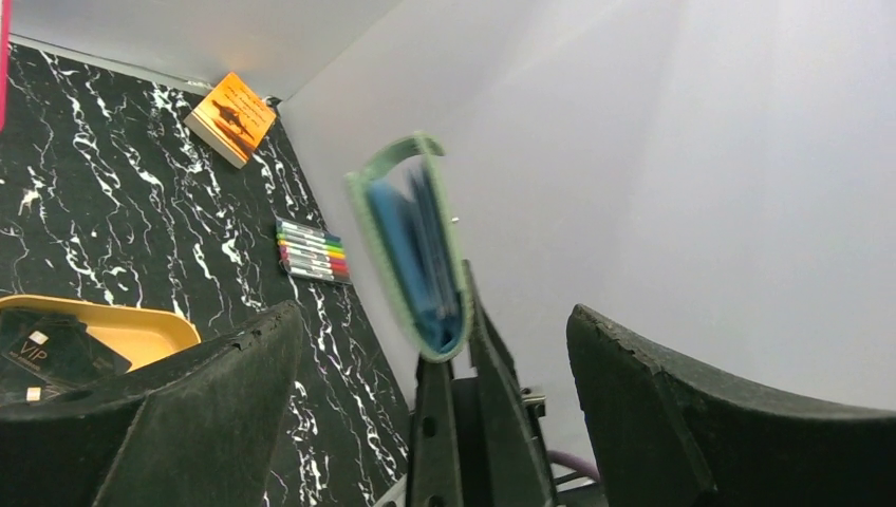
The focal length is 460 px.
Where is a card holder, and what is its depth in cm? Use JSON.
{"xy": [403, 217], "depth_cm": 16.1}
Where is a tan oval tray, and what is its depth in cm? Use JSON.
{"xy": [144, 333], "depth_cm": 48.9}
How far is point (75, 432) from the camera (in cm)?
5.7
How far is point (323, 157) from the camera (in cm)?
90.6
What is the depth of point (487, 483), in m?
0.20
